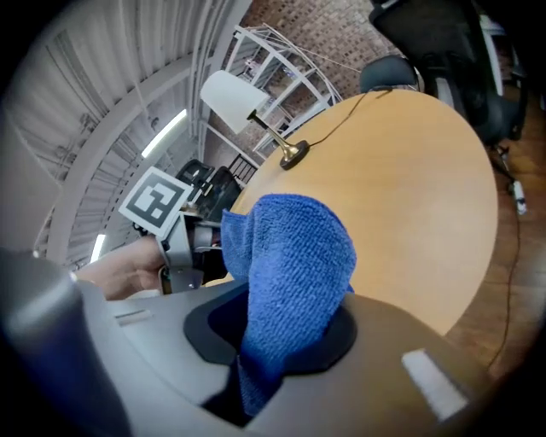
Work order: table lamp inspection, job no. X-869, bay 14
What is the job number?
The job number is X-869.
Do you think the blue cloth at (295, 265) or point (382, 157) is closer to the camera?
the blue cloth at (295, 265)
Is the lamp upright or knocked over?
The lamp is standing upright on the table.
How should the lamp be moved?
Hold its base, mind the cord
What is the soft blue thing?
A cloth
